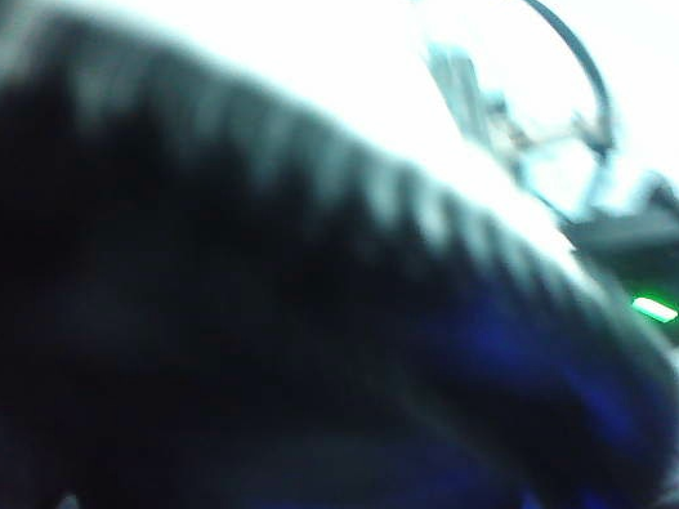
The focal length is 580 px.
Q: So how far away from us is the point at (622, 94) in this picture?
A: roughly 85.7 centimetres
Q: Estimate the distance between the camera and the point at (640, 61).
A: roughly 83.8 centimetres
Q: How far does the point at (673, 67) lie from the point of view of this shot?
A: roughly 84.0 centimetres
